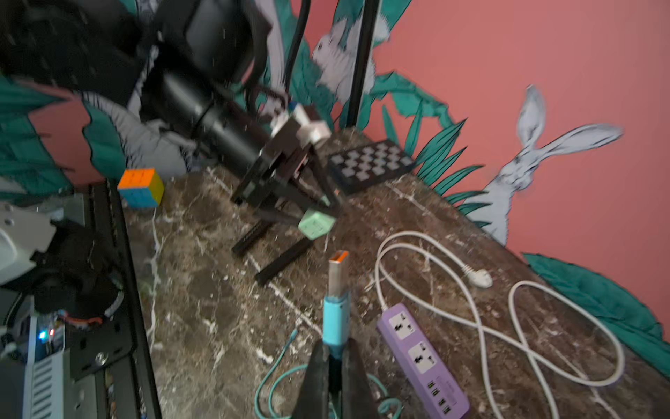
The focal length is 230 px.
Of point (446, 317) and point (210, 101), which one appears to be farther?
point (446, 317)

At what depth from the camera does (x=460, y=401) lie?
0.33 meters

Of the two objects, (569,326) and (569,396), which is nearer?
(569,396)

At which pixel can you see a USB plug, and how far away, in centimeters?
(337, 286), 8.4 centimeters

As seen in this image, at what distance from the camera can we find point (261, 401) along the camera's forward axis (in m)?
0.33

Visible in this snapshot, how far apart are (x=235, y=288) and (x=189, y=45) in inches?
13.95

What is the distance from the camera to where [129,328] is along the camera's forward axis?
0.36 m

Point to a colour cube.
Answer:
(142, 186)

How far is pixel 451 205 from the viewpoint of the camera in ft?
2.11

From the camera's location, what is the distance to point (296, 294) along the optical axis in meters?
0.43

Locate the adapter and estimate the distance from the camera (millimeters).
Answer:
(315, 223), 257 millimeters

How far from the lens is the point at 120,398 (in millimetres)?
313

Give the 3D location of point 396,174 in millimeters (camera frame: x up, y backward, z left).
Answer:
(111, -686, -191)

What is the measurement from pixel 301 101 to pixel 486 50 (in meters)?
0.48

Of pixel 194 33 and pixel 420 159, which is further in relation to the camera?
pixel 420 159

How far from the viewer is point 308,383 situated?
70 mm

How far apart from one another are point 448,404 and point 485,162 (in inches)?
19.39

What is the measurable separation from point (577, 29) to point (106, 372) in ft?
2.91

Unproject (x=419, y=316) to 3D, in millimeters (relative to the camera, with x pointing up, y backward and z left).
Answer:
(-175, -437, -164)

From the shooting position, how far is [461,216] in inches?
24.45
